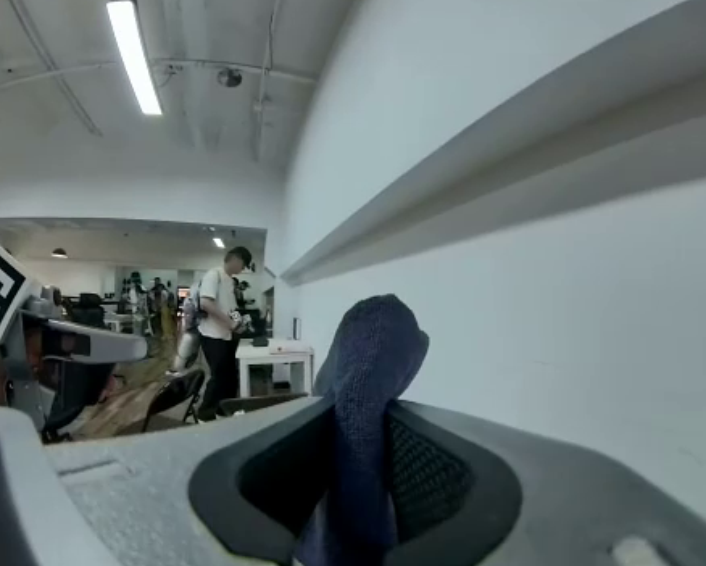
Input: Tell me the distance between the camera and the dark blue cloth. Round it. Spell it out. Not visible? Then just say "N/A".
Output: Ten centimetres
